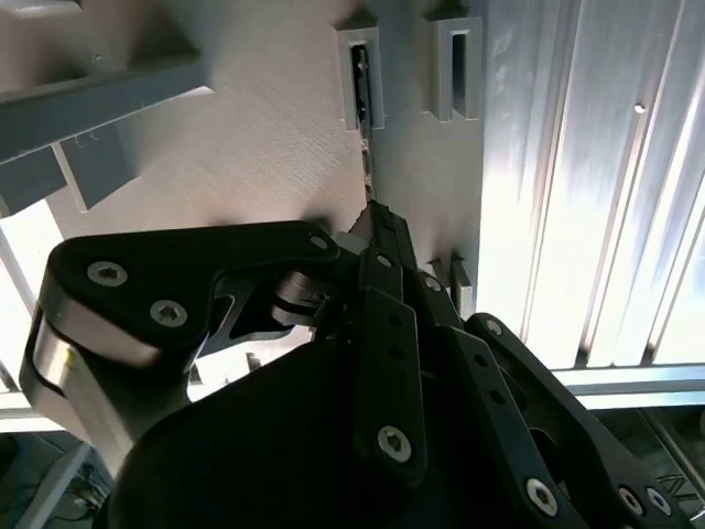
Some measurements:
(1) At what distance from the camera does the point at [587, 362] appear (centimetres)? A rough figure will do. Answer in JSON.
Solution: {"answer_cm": 26}
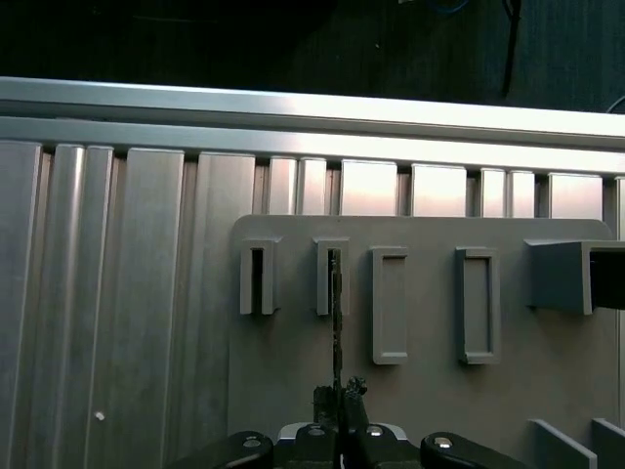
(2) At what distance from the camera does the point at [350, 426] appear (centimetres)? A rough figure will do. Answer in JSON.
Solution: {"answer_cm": 12}
